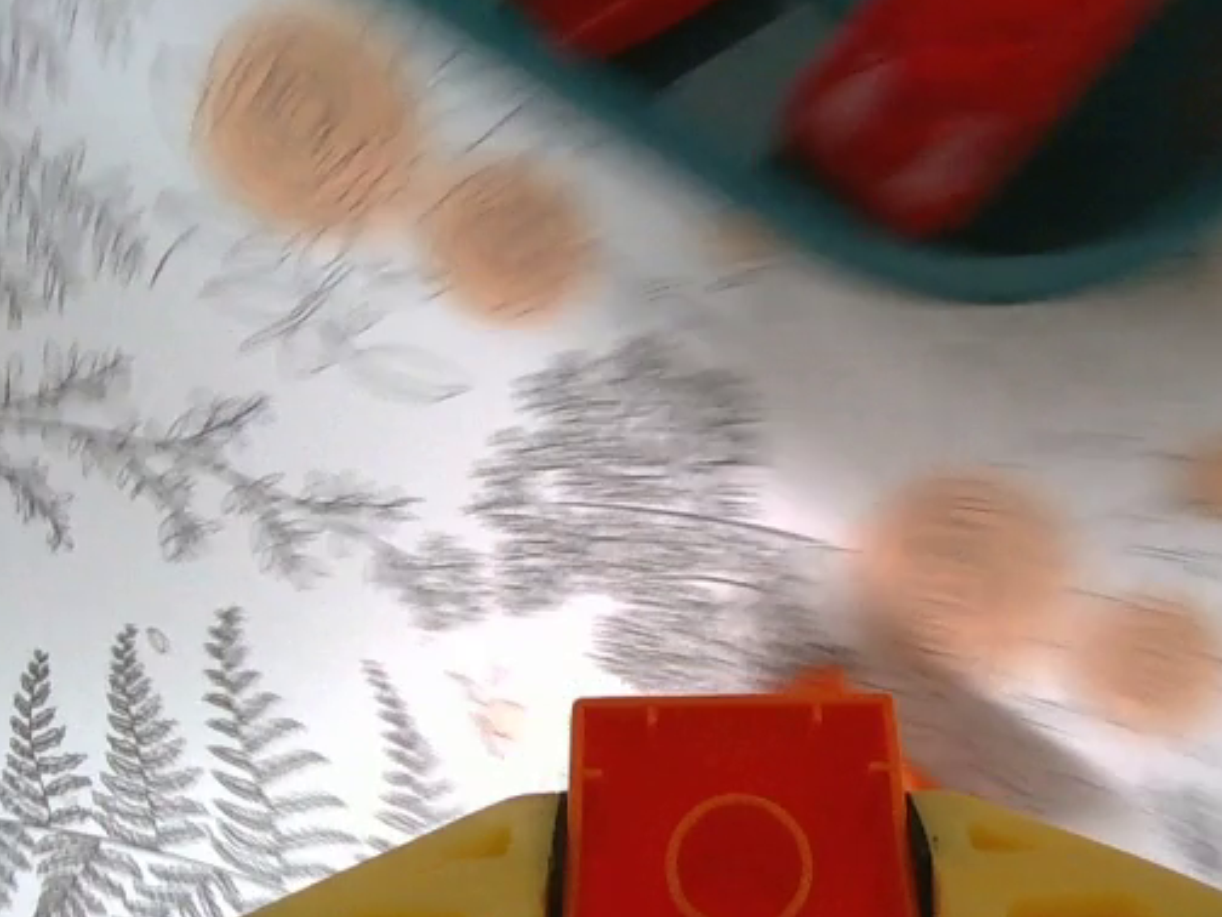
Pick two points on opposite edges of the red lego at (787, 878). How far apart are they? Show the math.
Actual span ~ 3.0 cm
Edges: (566, 882), (912, 877)
Span in the image = sqrt((912 - 566)**2 + (882 - 877)**2) = 346 px
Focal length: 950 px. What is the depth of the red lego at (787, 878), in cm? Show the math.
Depth = focal length * actual span / span in the image = 950 * 3.0 / 346 = 8.2 cm
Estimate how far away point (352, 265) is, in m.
0.174
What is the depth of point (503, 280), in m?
0.175
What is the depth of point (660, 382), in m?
0.177
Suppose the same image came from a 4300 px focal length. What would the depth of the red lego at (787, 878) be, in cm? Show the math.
Depth = focal length * actual span / span in the image = 4300 * 3.0 / 346 = 37.3 cm
